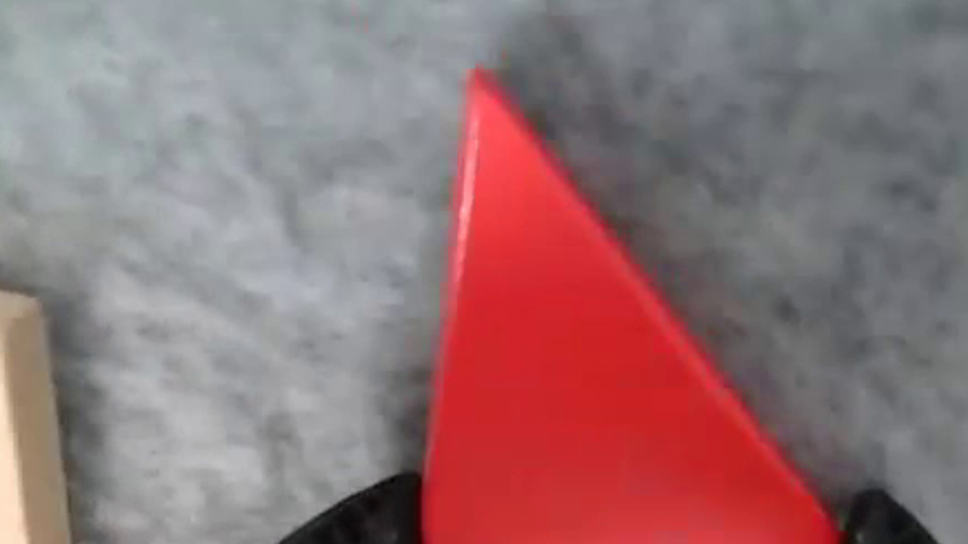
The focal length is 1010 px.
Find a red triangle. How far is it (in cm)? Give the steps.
Position in the image: (616, 520)
Endpoints: (430, 442), (801, 482)
Span in pixels = √((801 − 430)² + (482 − 442)²) = 373 px
Actual span ≈ 4.0 cm
Distance = focal length × actual span / span in pixels = 1010 × 4.0 / 373 = 10.8 cm
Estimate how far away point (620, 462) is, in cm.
10.7
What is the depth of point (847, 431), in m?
0.115
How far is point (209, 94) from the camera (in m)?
0.100
